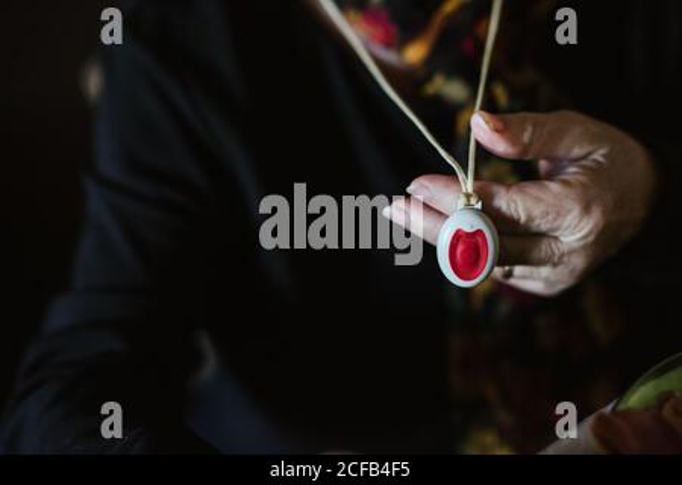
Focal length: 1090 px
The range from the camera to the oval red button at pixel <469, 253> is 57.2 cm.
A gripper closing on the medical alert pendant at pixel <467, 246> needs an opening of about 3.1 cm.
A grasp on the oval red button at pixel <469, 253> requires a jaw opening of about 2.0 cm.
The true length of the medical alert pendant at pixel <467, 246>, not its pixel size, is 4.7 cm.
